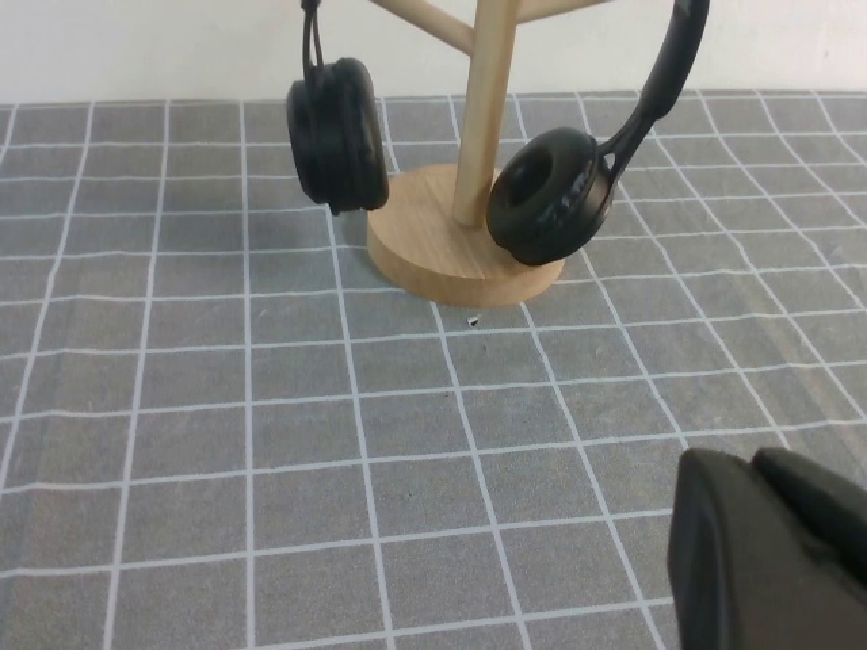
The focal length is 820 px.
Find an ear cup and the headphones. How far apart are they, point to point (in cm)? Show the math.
Ear cup: at (549, 195), depth ≈ 43.4 cm
Headphones: at (335, 138), depth ≈ 41.7 cm
Difference across the image ≈ 11.3 cm
Depth difference = 43.4 − 41.7 = 1.7 cm
Straight-line distance = √(difference across the image² + depth difference²) = √(11.3² + 1.7²) = 11.4 cm
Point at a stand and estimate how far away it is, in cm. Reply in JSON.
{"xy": [431, 244], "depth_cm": 48.5}
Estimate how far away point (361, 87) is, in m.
0.417
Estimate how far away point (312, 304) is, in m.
0.468
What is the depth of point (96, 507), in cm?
35.8
